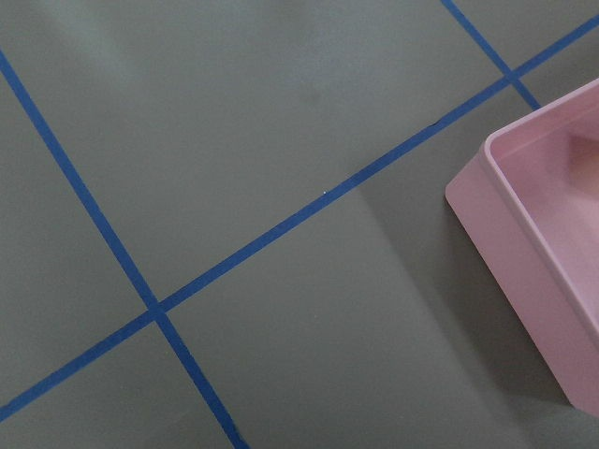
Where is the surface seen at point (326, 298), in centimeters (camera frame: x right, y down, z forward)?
(2.3, 6.3, 37.5)

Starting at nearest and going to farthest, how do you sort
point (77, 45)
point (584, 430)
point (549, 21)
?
1. point (584, 430)
2. point (77, 45)
3. point (549, 21)

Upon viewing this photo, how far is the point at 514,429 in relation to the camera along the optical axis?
14.34 inches

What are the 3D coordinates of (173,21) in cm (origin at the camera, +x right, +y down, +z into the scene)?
(-12.1, -19.6, 41.6)

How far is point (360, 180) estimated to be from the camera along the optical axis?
0.40 metres

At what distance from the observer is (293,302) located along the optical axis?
0.37 m

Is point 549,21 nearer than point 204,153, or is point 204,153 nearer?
point 204,153

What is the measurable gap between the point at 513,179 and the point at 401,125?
0.375 feet

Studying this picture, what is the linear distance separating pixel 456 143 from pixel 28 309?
1.322ft

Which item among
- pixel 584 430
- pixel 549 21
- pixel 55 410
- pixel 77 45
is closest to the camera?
pixel 55 410

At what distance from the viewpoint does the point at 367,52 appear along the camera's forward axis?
1.389ft

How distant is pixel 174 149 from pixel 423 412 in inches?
12.33

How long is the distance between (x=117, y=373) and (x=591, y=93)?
435mm

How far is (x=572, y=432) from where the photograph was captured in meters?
0.37

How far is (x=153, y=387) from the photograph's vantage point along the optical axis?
35.2 centimetres

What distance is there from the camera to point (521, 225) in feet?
0.98

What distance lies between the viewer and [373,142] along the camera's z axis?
406 mm

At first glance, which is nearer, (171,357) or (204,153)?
(171,357)

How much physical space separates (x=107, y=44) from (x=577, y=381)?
49.8cm

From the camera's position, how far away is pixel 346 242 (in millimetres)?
386

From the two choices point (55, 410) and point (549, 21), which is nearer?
point (55, 410)

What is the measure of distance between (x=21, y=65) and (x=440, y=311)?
1.441 ft

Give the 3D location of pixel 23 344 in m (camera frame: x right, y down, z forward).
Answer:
(-0.224, 0.096, 0.351)
